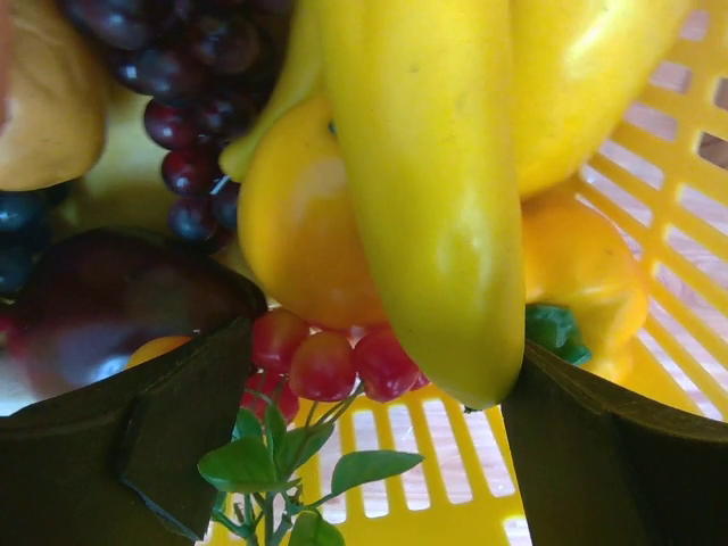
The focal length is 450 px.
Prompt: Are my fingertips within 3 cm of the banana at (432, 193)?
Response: No.

